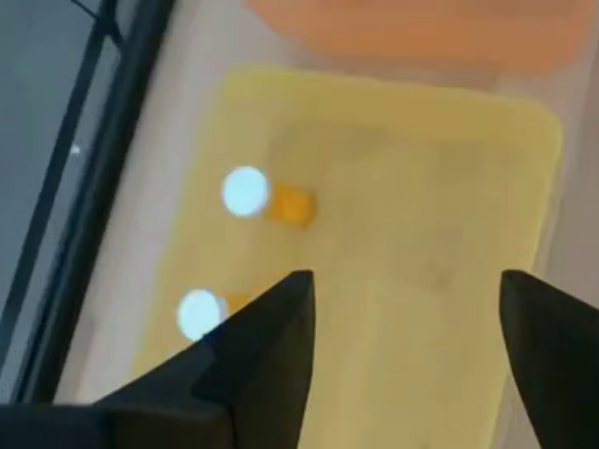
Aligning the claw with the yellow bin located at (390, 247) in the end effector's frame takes 6 mm right and 73 mm down.
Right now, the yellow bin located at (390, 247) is 197 mm from the gripper tips.
